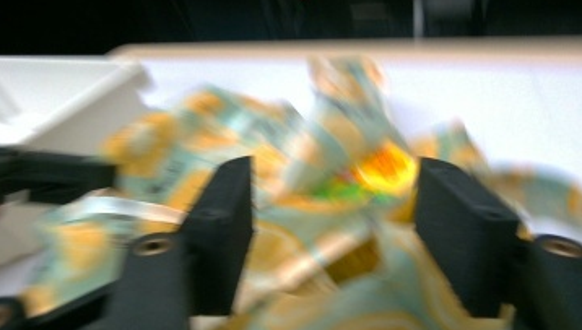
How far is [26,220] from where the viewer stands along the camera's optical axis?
0.861 feet

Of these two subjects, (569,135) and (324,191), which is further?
(569,135)

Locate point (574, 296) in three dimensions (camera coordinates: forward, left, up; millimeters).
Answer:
(51, -42, -20)

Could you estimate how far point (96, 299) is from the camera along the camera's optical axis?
0.067 meters

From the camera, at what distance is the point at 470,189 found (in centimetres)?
7.9

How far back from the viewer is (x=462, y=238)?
0.074m

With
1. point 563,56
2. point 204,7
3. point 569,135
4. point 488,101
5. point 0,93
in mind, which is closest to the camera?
point 569,135

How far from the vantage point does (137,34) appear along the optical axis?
1.552 meters

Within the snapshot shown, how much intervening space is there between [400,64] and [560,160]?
0.204m

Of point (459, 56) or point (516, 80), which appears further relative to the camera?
point (459, 56)

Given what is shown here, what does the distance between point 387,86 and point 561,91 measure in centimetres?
15.6

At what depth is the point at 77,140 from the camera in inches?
11.12

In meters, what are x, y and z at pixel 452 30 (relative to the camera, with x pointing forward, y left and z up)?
(1.628, -0.766, 0.638)

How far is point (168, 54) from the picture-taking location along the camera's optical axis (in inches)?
22.55

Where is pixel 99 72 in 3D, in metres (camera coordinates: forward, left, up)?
(0.359, 0.192, 0.093)

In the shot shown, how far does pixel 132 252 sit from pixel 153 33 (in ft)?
5.710

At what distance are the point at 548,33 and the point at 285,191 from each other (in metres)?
0.995

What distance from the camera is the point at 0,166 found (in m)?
0.173

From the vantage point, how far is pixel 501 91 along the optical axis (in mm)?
324

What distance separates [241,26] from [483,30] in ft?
3.532

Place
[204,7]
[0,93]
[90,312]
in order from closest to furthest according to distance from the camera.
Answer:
[90,312]
[0,93]
[204,7]

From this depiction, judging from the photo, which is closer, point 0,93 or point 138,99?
point 138,99

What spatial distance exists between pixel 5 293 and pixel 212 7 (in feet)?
5.165
